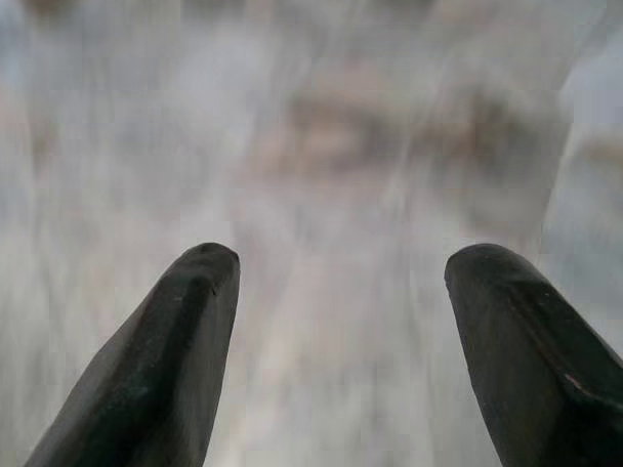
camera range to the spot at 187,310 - 66 mm.
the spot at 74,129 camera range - 1015 mm.
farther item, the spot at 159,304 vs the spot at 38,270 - The spot at 38,270.
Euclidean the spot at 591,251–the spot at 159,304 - 971 mm.
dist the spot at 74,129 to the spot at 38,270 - 369 mm.
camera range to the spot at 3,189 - 944 mm.
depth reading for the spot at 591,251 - 835 mm.
